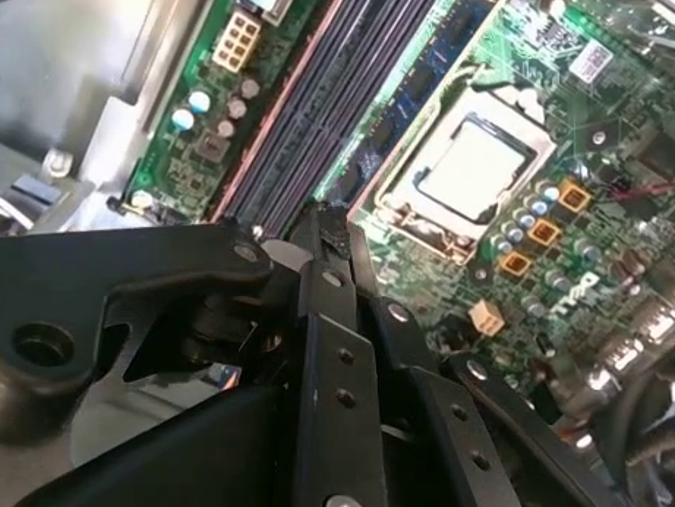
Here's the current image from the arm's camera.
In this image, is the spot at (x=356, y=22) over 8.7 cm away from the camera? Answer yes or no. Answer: yes
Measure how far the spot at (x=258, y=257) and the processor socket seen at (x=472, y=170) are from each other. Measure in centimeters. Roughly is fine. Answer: 15 cm
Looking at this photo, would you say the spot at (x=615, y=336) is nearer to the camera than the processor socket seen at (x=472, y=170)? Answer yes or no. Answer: no
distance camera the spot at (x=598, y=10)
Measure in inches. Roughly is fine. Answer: 7 in
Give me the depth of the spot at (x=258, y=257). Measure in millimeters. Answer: 118 mm
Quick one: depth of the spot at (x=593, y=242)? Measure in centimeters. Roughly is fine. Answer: 27 cm
